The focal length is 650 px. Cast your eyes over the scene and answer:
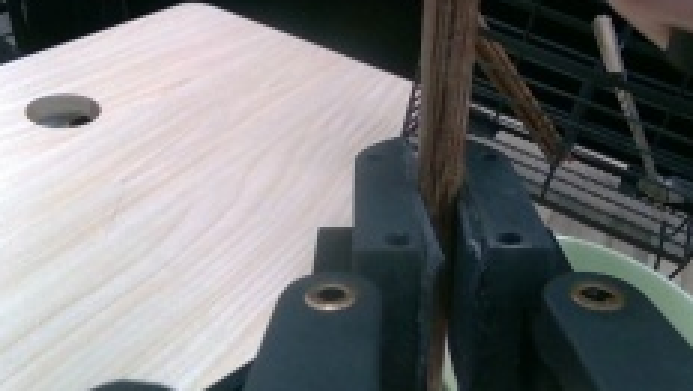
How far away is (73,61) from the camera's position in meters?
0.529

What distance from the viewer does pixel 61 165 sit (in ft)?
1.367

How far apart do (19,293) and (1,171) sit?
10.8 centimetres

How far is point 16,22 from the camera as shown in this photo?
1073 millimetres

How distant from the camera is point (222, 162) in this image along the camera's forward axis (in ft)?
1.474

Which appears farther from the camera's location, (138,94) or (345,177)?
(138,94)

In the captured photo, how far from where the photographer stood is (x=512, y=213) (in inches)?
3.38

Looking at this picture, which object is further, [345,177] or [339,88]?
[339,88]

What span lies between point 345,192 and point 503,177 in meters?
0.351

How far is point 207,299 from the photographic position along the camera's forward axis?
1.139ft

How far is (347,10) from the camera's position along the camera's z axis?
1.272 metres

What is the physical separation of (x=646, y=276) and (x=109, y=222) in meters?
0.289

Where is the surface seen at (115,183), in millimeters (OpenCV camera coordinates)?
(-146, -8, 411)

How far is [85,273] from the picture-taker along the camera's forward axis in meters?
0.347

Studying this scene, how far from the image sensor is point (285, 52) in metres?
0.612

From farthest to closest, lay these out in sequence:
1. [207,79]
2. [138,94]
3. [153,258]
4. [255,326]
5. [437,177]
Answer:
[207,79]
[138,94]
[153,258]
[255,326]
[437,177]

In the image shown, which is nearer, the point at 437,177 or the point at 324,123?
the point at 437,177

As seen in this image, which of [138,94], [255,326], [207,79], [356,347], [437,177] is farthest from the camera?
[207,79]

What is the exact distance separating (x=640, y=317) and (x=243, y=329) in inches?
11.21

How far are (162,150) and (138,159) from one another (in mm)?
19

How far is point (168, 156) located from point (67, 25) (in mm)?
1222

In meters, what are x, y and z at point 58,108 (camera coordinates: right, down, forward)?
(-0.208, -0.063, 0.468)

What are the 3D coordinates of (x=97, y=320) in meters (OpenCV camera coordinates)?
(-0.122, 0.061, 0.324)
